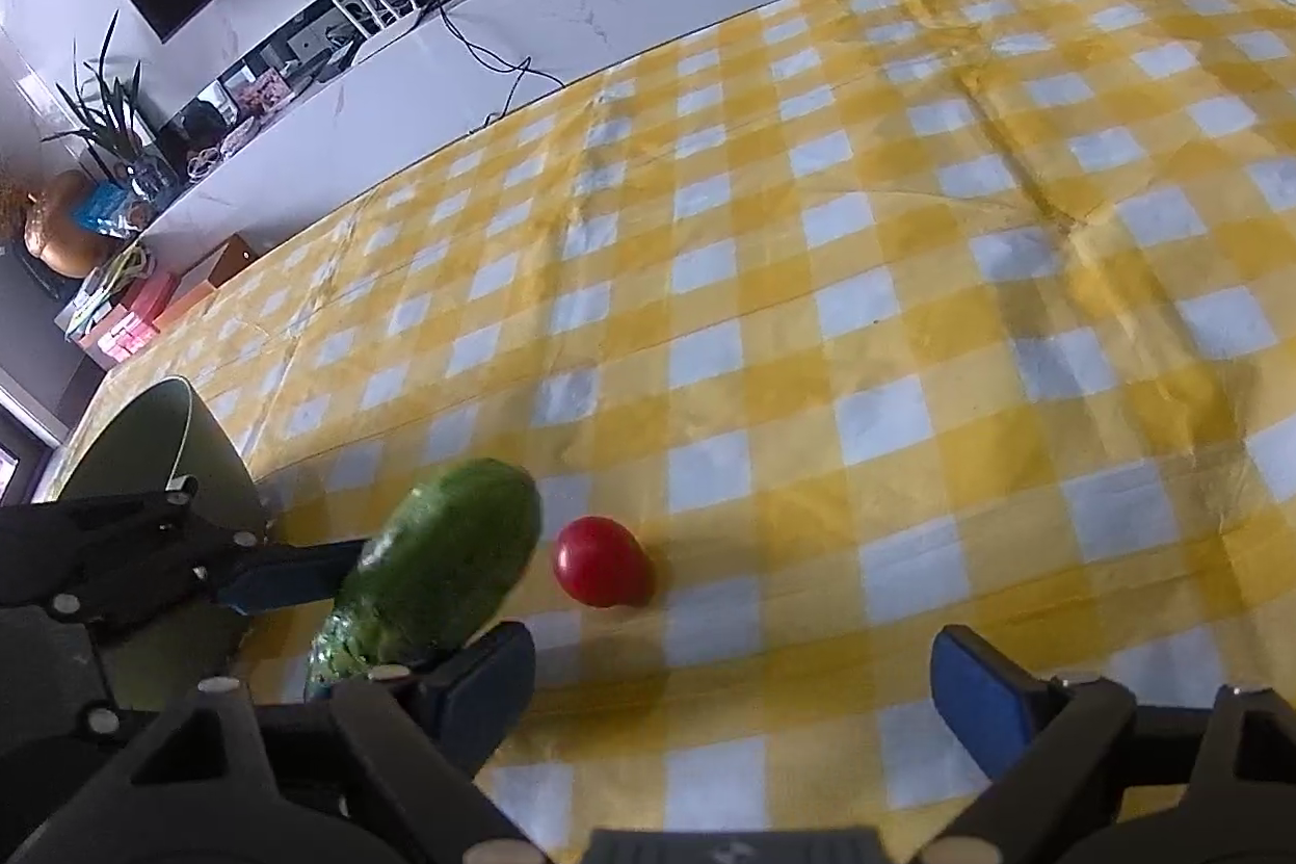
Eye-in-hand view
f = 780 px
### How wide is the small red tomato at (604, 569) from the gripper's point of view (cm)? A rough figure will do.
Roughly 3 centimeters.

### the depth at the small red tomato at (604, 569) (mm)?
I'd estimate 237 millimeters.

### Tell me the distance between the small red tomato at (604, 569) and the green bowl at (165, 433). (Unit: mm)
About 315 millimeters, straight-line.

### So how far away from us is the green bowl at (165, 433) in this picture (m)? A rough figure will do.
Roughly 0.36 meters from the viewpoint.

